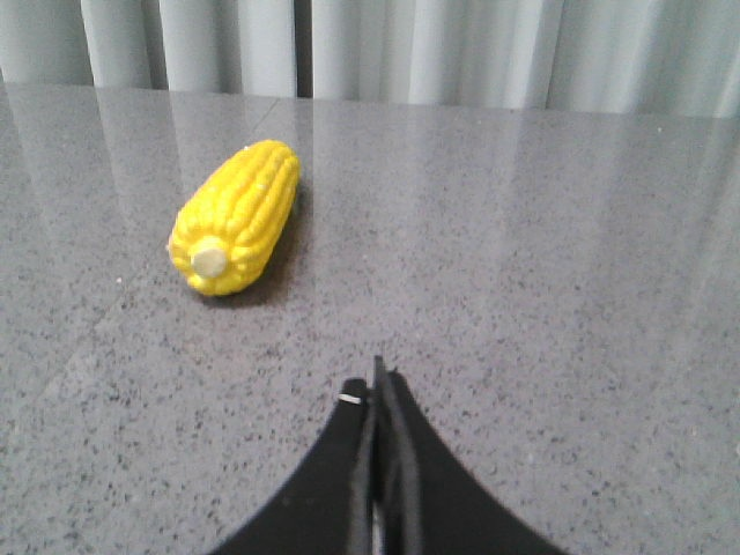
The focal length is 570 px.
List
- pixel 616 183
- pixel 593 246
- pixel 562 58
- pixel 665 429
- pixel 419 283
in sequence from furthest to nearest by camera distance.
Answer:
pixel 562 58 → pixel 616 183 → pixel 593 246 → pixel 419 283 → pixel 665 429

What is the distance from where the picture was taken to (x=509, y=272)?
0.320m

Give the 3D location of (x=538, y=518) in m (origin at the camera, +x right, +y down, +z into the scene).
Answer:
(0.054, 0.080, 0.180)

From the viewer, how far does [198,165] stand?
18.06 inches

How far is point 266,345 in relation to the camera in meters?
0.253

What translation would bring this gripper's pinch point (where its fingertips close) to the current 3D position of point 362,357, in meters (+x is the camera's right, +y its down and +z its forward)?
(-0.005, 0.009, 0.131)

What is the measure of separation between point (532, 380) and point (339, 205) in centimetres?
20.3

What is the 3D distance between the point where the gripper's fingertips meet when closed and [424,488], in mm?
43

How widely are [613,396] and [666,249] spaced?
162 mm

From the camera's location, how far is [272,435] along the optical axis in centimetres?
20.6

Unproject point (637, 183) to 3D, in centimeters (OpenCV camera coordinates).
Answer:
(21.7, -6.5, 45.9)

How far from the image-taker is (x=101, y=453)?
196mm

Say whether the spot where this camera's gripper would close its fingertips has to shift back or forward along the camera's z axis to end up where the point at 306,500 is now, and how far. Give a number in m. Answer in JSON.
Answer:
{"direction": "back", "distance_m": 0.044}

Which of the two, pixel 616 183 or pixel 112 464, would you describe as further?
pixel 616 183

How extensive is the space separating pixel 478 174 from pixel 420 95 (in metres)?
0.244

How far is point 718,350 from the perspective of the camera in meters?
0.262

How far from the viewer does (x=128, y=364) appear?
238 millimetres

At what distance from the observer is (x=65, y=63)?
68.5cm

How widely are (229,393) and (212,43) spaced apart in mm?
565

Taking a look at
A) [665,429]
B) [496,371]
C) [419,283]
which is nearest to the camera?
[665,429]

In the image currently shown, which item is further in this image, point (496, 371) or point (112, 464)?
point (496, 371)

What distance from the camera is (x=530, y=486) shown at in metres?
0.191

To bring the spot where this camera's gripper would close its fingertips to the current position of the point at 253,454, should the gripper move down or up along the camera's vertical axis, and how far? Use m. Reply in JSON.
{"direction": "down", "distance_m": 0.034}

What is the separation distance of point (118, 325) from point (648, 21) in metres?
0.628

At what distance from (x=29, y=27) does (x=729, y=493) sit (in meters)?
0.774

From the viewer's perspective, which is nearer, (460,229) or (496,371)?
(496,371)

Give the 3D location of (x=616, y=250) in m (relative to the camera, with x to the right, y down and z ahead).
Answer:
(0.153, -0.008, 0.351)
